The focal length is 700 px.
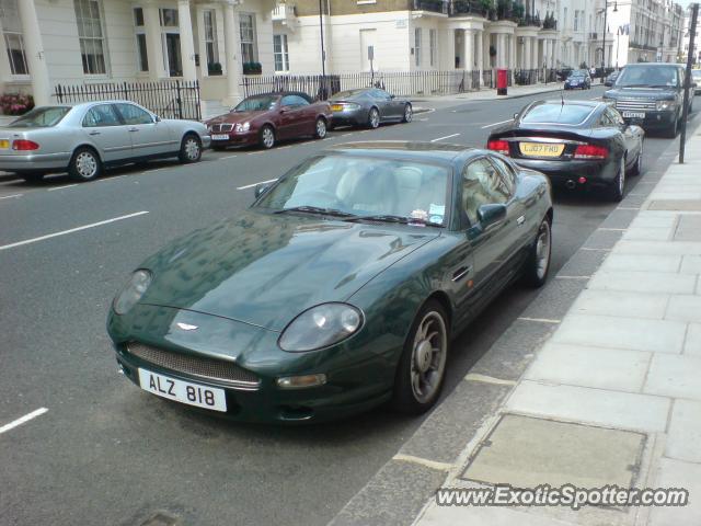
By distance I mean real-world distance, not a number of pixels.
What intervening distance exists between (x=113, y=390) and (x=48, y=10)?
21459 millimetres

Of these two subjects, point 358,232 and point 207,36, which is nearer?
point 358,232

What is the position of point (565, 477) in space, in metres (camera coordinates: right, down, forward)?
(0.97, 0.96, 3.15)

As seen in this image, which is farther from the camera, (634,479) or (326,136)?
(326,136)

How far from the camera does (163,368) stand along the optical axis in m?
3.56

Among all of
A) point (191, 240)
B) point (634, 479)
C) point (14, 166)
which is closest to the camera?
point (634, 479)

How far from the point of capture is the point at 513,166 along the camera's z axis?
20.5 feet

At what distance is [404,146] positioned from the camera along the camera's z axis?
210 inches

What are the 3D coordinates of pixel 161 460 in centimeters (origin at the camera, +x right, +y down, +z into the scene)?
(-94, 98, 347)

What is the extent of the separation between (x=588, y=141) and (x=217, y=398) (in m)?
7.59

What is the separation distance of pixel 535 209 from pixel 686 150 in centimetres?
1154

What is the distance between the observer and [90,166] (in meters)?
13.6

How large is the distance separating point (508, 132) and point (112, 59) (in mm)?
18970

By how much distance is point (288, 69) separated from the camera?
4591 centimetres

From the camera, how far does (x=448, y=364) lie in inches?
187

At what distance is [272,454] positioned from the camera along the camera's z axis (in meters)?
3.55

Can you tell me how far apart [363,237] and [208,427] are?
1.43m

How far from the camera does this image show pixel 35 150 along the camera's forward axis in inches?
504

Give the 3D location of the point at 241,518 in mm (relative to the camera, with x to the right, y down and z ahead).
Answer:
(-472, 1106, 3029)

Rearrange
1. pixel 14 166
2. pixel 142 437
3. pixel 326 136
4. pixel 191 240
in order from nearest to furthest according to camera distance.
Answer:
pixel 142 437 → pixel 191 240 → pixel 14 166 → pixel 326 136

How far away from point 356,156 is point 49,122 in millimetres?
10201

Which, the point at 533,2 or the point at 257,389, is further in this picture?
the point at 533,2

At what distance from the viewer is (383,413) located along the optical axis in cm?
399
